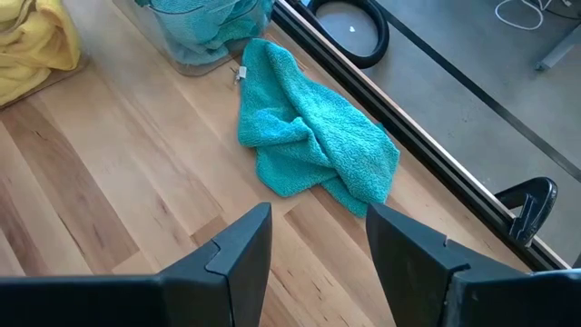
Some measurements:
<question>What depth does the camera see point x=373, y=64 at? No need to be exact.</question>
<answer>It's about 1.5m away.</answer>
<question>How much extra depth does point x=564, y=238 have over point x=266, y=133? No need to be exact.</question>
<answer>It's 1.0m deeper.</answer>
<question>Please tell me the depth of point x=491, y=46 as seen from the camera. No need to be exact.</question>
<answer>Roughly 1.8m.</answer>
